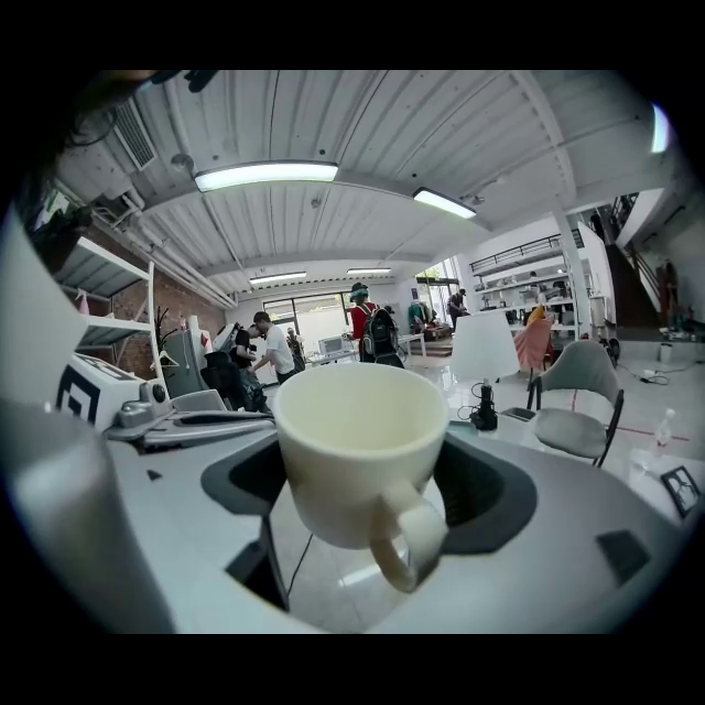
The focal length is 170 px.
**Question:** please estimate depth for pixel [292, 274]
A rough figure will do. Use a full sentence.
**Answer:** By my estimate, pixel [292, 274] is 10 ft from the camera.

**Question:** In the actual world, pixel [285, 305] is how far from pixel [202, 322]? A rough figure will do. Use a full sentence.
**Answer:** Pixel [202, 322] lies at a distance from pixel [285, 305] of about 7 ft.

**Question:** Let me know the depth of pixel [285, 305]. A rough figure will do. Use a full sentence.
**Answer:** Pixel [285, 305] has a depth from the camera of 14 ft.

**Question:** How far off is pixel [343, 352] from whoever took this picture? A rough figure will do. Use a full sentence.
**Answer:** The camera sees pixel [343, 352] at a depth of 8 ft.

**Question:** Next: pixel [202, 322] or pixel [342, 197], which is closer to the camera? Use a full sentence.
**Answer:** Of pixel [202, 322] and pixel [342, 197], nearest the camera position is pixel [342, 197].

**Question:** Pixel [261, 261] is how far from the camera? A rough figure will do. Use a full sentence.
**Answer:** Looking through the camera, pixel [261, 261] is about 9 ft away.

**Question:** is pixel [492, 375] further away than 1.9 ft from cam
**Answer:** No

